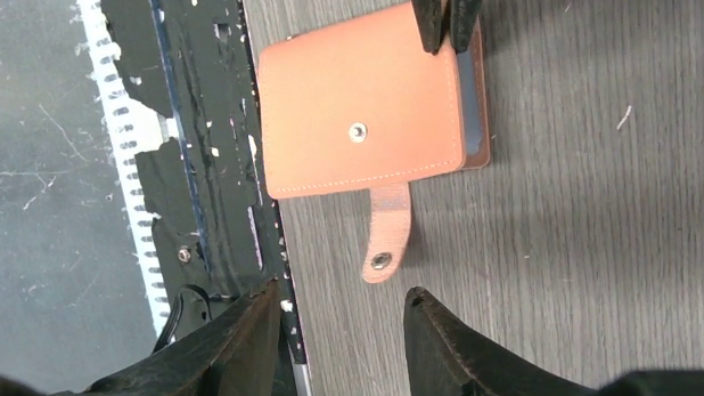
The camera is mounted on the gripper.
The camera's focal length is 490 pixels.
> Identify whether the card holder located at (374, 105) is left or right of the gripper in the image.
Right.
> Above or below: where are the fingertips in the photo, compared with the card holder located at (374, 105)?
Below.
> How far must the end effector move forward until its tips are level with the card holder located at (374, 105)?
9 cm.
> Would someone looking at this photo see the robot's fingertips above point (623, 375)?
Yes.
